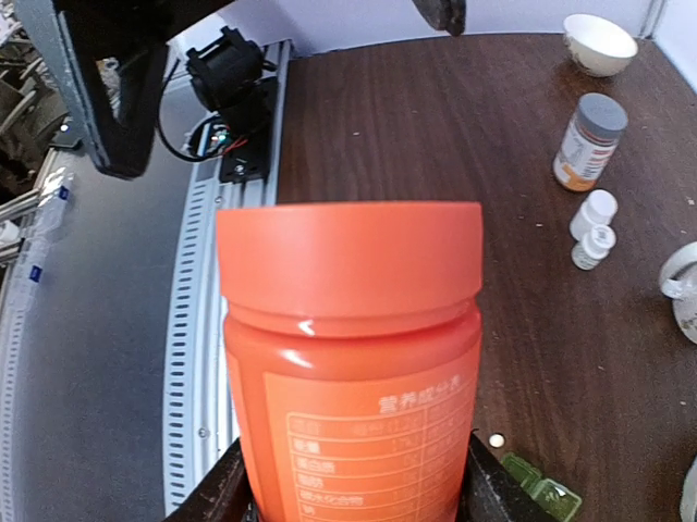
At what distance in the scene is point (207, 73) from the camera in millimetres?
351

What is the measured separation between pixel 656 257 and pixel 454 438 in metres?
0.409

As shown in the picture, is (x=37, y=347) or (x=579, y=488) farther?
(x=37, y=347)

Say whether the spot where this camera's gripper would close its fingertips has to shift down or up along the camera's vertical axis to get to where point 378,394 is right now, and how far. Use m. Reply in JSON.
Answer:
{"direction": "up", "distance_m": 0.035}

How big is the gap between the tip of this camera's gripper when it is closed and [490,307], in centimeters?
27.3

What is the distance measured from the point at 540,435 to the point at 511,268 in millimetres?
165

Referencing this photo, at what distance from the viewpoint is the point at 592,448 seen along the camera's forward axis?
25.8cm

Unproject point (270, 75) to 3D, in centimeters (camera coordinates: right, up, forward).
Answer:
(-13.4, 29.5, 53.7)

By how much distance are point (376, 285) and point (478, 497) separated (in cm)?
6.2

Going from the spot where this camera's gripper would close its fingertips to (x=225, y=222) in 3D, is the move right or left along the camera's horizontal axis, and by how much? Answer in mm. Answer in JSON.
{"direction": "left", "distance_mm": 23}

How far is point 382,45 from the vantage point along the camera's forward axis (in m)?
0.529

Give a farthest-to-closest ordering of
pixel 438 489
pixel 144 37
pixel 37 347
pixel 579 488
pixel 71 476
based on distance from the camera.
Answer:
pixel 37 347, pixel 71 476, pixel 579 488, pixel 144 37, pixel 438 489

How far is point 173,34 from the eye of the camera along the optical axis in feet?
0.385

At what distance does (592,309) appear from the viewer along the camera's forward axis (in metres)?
0.311

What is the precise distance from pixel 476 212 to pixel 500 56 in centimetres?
55.5

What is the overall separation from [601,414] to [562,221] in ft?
0.671

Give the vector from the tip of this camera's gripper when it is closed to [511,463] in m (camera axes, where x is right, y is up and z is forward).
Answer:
(0.133, -0.122, 0.172)

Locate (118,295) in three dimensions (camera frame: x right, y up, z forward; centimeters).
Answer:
(-30.5, -4.8, 41.0)

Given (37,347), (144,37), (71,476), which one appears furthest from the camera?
(37,347)

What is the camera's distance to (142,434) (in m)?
0.330

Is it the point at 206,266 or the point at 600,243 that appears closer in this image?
the point at 600,243

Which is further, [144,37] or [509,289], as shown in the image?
[509,289]

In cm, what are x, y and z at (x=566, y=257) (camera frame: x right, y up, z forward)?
(21.9, 0.1, 33.8)

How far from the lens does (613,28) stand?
400 mm

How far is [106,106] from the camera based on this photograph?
0.255 feet

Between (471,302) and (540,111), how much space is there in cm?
46.9

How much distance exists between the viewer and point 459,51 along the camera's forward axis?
1.622 feet
